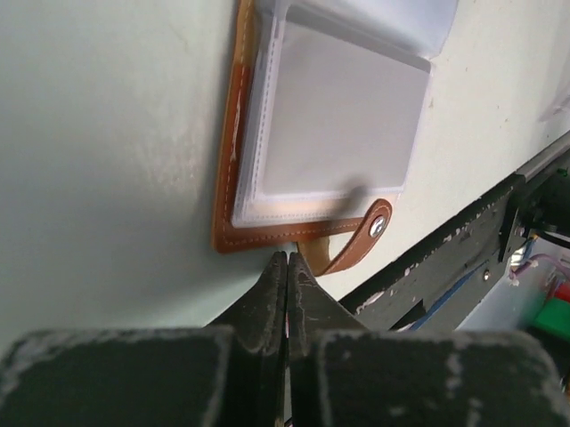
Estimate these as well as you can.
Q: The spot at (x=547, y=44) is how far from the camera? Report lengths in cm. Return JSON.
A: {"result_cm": 28.0}
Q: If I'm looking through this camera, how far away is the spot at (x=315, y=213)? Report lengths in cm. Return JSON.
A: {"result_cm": 14.1}
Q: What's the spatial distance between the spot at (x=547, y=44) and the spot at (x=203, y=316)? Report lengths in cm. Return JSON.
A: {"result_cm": 31.3}
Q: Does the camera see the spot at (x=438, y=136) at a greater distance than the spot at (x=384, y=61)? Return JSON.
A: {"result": true}
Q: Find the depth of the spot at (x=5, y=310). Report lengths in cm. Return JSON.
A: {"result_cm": 9.1}
